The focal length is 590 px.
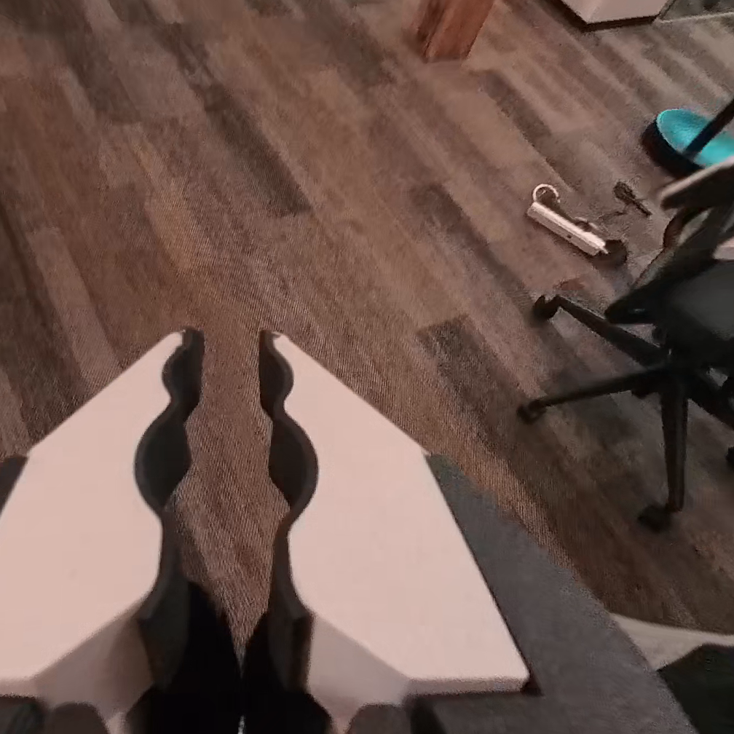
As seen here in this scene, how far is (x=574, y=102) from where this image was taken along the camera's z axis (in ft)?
8.932

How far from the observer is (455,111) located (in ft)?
7.924

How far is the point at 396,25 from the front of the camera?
2629 millimetres

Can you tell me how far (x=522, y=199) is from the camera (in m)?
2.236

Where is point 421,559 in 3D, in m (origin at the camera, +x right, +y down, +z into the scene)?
(0.006, 0.026, 0.080)

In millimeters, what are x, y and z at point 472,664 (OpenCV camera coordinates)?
(11, 33, 68)

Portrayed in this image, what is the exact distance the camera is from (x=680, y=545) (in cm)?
165.0

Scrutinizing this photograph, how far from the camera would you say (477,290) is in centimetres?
191.0

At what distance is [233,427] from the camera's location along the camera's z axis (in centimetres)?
135.9

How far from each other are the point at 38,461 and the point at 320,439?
4.7 cm

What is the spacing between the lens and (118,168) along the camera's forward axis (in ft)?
5.490

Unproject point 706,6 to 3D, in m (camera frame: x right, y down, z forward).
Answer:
(1.674, -1.853, 3.675)

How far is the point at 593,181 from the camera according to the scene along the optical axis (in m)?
2.435
